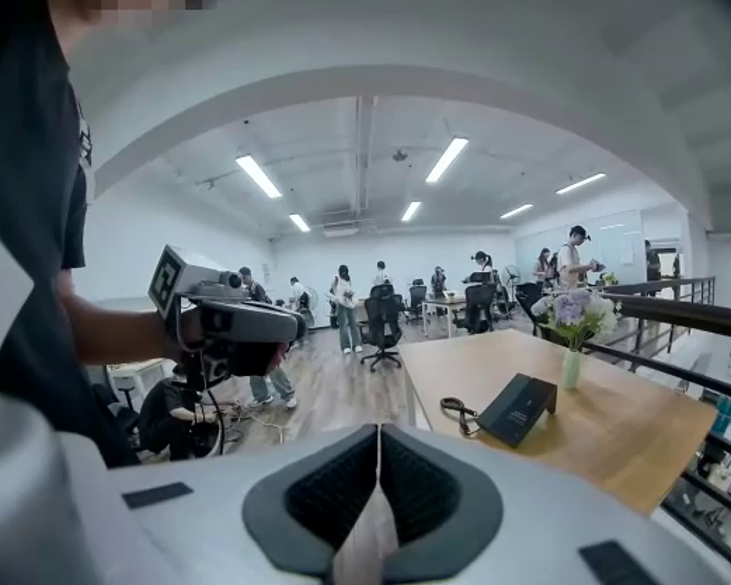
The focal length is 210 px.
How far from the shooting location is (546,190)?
4072 millimetres

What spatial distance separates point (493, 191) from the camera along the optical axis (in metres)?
4.496

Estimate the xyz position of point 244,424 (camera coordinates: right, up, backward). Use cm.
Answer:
(-119.9, -124.3, -167.8)

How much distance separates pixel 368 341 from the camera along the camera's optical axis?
9.139 ft

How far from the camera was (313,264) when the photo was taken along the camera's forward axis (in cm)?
556.4

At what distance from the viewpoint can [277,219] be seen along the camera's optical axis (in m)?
5.147

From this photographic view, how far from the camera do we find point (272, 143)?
8.438 feet

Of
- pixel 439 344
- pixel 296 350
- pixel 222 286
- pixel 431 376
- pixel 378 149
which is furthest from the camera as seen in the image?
pixel 296 350

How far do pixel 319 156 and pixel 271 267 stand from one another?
10.874 feet

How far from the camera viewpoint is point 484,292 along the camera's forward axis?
2710mm

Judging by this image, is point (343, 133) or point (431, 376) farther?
point (343, 133)

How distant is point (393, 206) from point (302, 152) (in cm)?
293.9

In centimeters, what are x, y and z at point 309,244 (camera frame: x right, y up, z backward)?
(-150.7, 129.6, -564.0)

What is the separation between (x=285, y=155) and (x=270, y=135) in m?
0.477

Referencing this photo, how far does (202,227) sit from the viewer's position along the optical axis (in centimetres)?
318.3

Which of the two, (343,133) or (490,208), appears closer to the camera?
(343,133)

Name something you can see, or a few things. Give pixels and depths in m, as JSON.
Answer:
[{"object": "telephone", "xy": [515, 408], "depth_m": 0.383}]

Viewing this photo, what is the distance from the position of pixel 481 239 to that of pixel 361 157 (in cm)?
401.6
